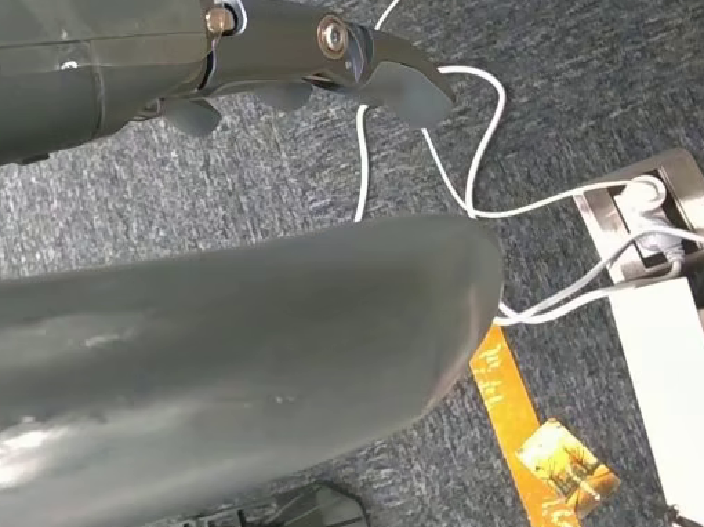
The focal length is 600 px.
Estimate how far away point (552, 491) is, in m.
0.568
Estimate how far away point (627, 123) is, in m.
0.604
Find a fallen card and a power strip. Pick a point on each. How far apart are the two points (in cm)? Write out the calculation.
Fallen card: at (566, 469), depth ≈ 56.8 cm
Power strip: at (652, 213), depth ≈ 57.0 cm
Gap in the image plane ≈ 26.1 cm
Depth gap = 57.0 - 56.8 = 0.2 cm
Distance = sqrt(gap in the image plane^2 + depth gap^2) = sqrt(26.1^2 + 0.2^2) = 26.1 cm
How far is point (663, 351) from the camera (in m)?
0.494
